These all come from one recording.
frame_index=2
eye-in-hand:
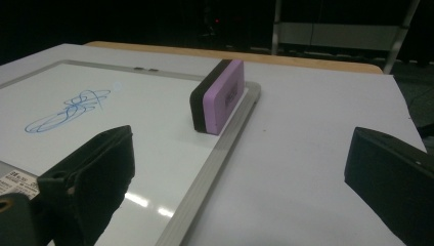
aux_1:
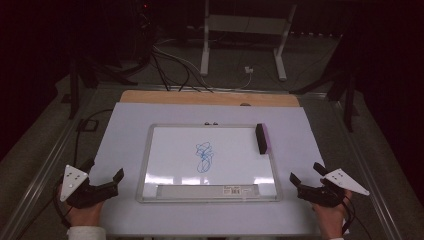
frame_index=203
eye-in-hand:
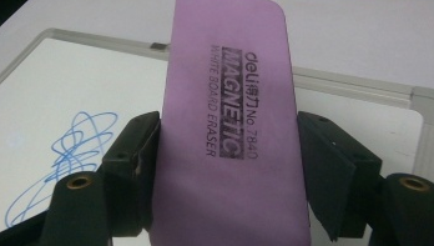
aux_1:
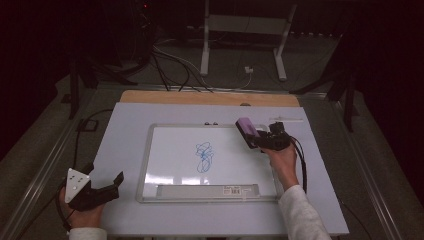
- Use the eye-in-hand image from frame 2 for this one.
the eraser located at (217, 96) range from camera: 232mm.
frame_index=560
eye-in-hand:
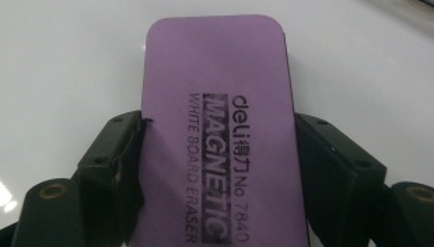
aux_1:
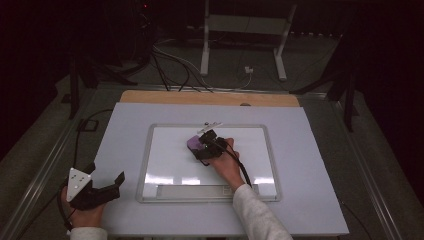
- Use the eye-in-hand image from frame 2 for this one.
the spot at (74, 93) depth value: 359mm.
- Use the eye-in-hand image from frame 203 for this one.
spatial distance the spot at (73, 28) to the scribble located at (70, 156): 226mm.
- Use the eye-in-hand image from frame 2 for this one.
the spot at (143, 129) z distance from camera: 270mm.
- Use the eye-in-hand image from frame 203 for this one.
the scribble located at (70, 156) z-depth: 225mm.
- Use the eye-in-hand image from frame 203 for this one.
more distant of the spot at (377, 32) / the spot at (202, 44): The spot at (377, 32).
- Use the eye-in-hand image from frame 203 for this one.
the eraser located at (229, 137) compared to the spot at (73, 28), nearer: The eraser located at (229, 137).
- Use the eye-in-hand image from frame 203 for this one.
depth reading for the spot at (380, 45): 211mm.
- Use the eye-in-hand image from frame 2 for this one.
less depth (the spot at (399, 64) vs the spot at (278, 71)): The spot at (278, 71).
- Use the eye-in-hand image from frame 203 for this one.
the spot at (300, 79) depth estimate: 202mm.
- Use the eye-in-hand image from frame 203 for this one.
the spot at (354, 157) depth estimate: 68mm.
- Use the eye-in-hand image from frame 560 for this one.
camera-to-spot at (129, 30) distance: 144mm.
